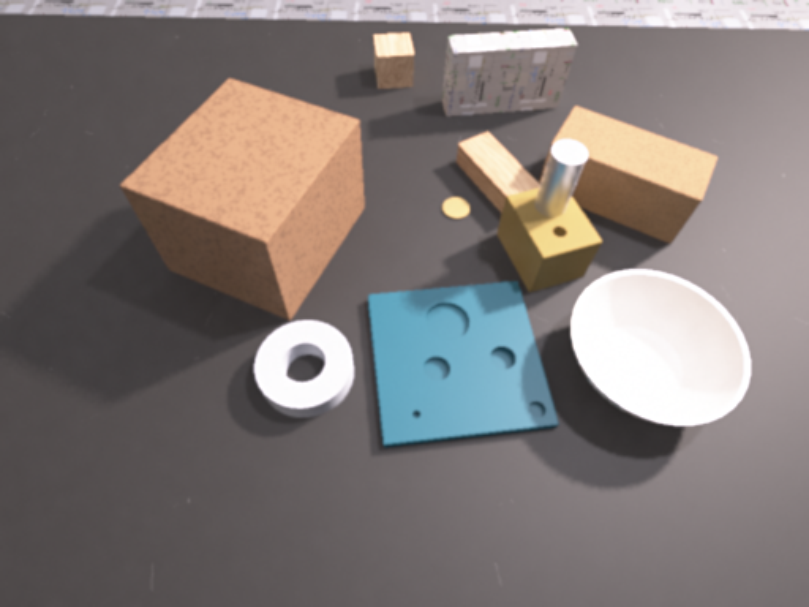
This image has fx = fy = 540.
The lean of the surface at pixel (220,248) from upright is 0°.
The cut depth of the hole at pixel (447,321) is 0.4 centimetres.
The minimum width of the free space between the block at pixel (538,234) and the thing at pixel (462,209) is 3.2 centimetres.
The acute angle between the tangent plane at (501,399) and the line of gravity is 90°.
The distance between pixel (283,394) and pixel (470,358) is 13.7 centimetres.
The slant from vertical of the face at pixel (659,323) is 49°.
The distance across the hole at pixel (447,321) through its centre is 3.4 centimetres.
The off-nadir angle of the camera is 32°.
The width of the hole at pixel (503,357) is 1.9 centimetres.
